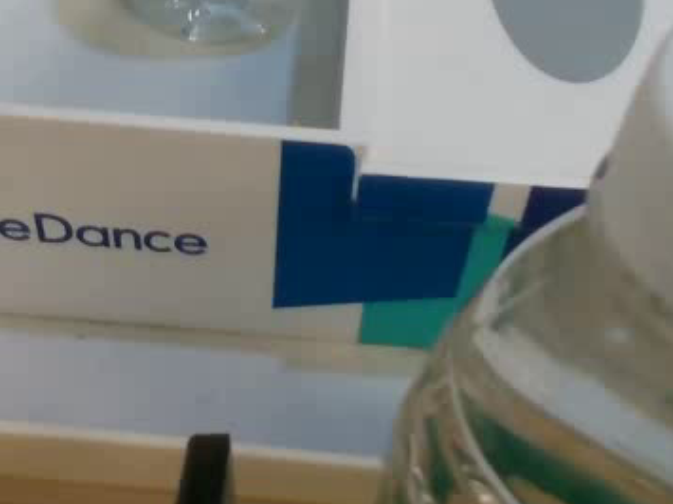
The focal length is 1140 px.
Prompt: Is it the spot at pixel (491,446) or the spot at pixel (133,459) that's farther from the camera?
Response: spot at pixel (133,459)

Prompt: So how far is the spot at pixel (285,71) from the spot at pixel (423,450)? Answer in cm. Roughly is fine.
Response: 23

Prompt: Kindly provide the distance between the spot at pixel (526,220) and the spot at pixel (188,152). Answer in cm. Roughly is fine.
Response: 8

